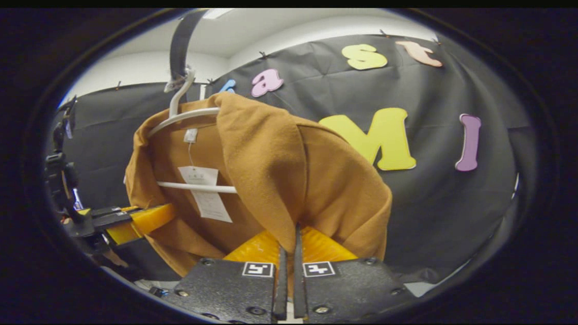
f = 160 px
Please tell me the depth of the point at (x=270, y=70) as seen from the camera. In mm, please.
~659 millimetres
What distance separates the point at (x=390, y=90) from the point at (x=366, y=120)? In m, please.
~0.185 metres
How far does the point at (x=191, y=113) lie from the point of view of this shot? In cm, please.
~11.4 centimetres
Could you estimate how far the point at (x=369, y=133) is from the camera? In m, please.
~0.499 metres
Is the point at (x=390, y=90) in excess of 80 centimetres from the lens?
no
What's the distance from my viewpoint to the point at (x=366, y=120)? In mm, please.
~495 millimetres
